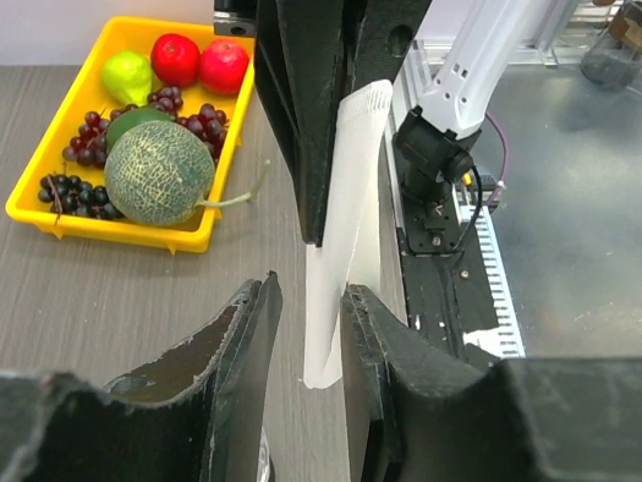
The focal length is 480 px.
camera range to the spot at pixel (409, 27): 14.3 cm
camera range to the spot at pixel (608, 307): 58.7 cm
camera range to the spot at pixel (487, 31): 44.0 cm
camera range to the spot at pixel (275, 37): 16.7 cm
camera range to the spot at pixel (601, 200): 66.5 cm
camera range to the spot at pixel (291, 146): 18.7 cm
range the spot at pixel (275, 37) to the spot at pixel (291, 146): 4.0 cm
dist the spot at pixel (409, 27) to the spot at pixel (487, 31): 34.8 cm
